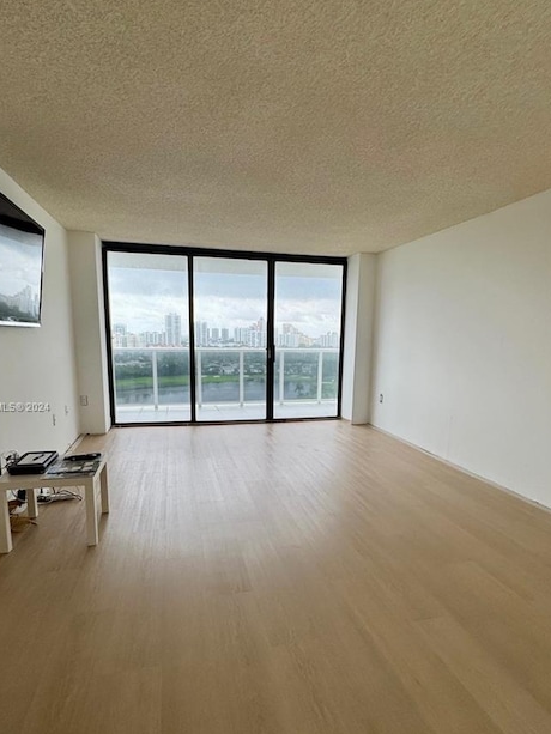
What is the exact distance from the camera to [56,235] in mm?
4033

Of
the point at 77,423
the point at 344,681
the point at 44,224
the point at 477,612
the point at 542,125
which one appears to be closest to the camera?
the point at 344,681

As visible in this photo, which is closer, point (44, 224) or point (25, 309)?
point (25, 309)

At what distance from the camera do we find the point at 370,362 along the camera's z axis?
542 cm

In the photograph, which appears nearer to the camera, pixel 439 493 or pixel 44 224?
pixel 439 493

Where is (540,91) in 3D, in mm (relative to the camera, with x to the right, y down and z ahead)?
(1150, -1169, 1812)

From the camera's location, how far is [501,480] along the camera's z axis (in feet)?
10.3

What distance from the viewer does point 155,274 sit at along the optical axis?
5.07 m

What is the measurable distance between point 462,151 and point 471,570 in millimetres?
2356

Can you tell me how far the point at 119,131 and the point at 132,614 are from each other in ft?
8.03

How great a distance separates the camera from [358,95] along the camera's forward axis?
74.1 inches

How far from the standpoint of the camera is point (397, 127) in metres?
2.14

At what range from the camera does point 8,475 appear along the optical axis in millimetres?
2147

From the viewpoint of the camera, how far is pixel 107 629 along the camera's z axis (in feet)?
4.93

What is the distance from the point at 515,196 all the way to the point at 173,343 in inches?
155

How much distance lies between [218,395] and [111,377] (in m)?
1.41

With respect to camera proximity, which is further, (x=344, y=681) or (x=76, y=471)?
(x=76, y=471)

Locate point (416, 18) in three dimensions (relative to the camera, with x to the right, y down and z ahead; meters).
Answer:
(0.48, -1.17, 1.46)

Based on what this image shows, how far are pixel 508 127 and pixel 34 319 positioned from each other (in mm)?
3211

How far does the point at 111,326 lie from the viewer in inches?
197

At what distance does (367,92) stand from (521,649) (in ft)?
8.02

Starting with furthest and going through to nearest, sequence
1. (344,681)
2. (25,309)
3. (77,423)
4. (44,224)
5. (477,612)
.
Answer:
(77,423)
(44,224)
(25,309)
(477,612)
(344,681)

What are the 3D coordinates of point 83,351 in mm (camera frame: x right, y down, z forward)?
(-2233, -136, 4538)
